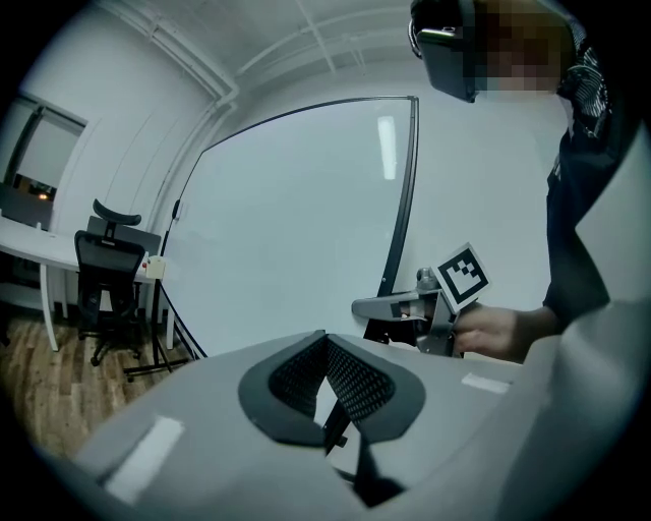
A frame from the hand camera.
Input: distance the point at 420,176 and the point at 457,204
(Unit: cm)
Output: 22.6 cm
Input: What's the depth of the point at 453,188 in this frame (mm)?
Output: 575 mm
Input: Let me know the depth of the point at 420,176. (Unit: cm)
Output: 64.6 cm
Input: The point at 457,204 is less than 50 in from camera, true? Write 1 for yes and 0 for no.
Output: 1
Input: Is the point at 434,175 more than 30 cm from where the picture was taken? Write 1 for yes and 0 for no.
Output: 1
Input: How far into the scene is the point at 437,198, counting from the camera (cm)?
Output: 60.0 cm
